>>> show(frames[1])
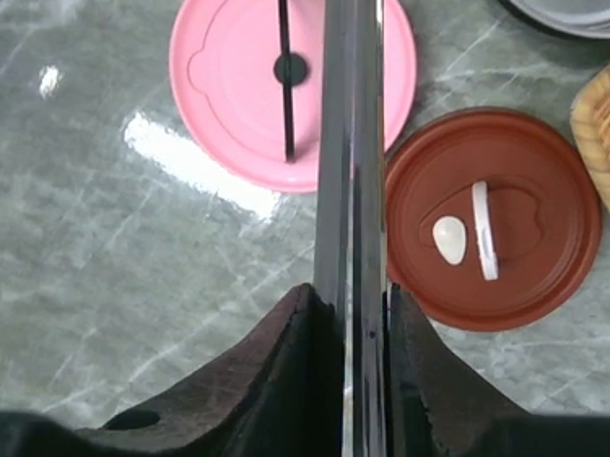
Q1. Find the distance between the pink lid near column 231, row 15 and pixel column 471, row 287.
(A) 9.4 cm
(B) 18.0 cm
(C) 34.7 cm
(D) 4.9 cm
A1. B

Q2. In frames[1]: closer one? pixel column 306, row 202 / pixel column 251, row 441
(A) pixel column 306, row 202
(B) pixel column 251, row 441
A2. B

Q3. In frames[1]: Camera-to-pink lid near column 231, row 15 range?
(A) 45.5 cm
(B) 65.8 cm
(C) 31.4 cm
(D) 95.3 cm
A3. C

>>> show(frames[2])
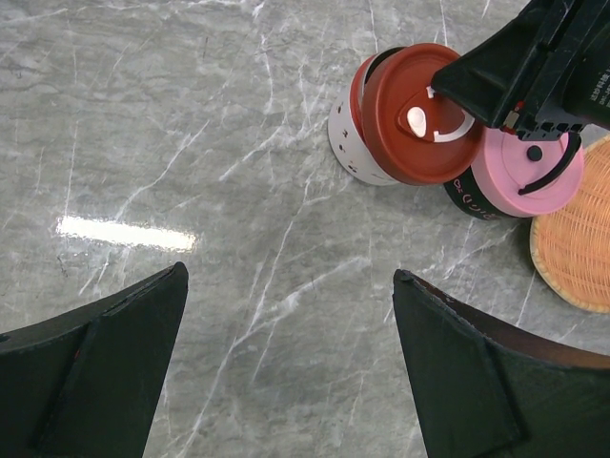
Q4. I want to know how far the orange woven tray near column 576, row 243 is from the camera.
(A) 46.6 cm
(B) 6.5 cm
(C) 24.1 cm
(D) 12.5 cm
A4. A

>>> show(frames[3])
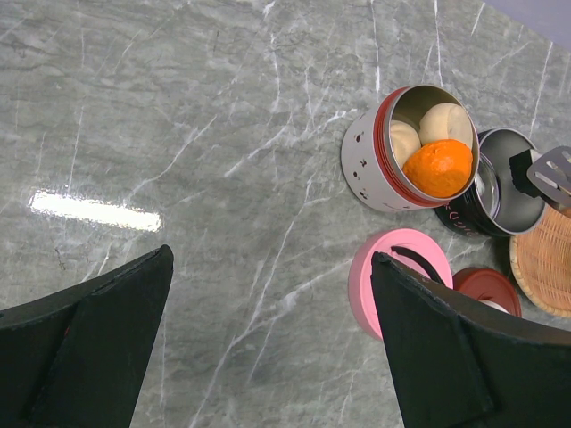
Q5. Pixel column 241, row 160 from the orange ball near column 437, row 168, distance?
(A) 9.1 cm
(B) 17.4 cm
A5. B

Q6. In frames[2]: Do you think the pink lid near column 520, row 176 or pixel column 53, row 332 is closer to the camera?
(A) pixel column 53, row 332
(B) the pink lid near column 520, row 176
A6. A

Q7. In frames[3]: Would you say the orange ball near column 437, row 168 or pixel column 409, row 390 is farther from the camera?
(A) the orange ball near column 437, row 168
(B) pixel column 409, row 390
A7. A

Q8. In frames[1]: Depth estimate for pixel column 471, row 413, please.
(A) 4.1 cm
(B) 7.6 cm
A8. B

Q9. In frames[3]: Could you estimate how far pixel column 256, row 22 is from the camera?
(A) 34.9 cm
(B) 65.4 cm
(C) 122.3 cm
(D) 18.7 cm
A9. A

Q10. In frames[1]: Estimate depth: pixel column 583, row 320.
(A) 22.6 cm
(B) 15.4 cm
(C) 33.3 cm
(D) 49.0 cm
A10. C

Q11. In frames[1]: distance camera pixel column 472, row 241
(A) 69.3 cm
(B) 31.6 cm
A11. B

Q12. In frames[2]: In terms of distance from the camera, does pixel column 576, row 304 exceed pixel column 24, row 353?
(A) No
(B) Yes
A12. B

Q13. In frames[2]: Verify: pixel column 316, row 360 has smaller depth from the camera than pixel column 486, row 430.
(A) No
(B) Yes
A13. A

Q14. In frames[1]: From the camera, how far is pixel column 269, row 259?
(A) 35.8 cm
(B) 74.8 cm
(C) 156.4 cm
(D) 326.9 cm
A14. A

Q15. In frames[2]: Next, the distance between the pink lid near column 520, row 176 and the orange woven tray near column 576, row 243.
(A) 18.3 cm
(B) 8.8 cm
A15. A

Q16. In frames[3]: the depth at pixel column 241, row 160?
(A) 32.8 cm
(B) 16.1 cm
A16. A

